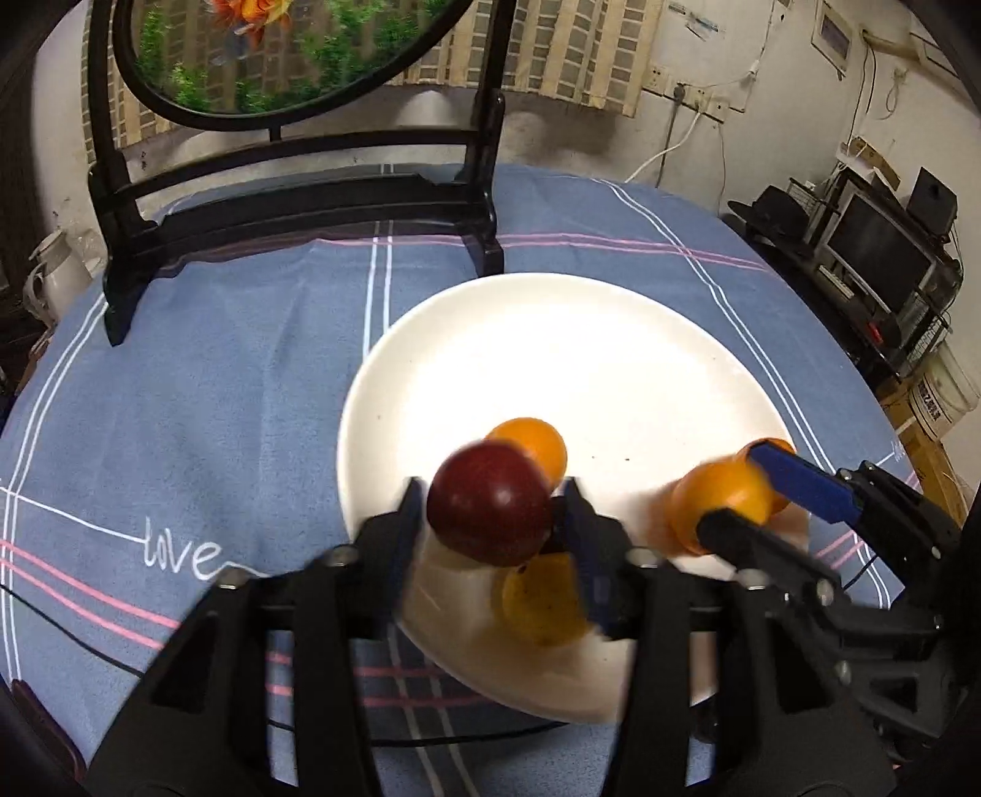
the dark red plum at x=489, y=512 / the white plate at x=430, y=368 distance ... 10.8cm
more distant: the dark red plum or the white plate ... the white plate
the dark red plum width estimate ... 4.0cm
